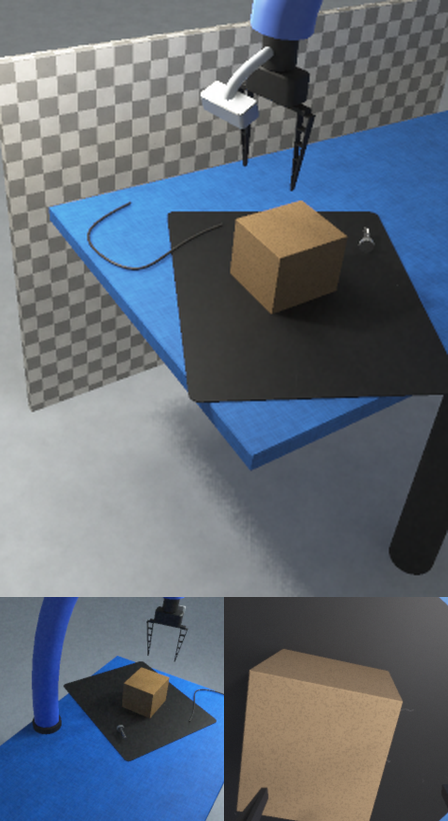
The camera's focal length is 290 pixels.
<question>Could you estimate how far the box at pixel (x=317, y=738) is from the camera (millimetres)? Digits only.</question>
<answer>215</answer>
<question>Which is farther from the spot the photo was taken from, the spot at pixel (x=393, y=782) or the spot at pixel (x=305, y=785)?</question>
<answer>spot at pixel (x=393, y=782)</answer>
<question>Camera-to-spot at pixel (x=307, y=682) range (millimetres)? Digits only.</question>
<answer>201</answer>
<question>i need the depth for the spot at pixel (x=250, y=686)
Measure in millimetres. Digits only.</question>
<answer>204</answer>
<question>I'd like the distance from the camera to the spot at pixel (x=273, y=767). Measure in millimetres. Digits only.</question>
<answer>226</answer>
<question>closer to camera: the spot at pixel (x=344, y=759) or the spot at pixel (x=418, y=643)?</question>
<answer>spot at pixel (x=344, y=759)</answer>
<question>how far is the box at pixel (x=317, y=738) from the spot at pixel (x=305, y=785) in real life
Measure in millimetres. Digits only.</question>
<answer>42</answer>
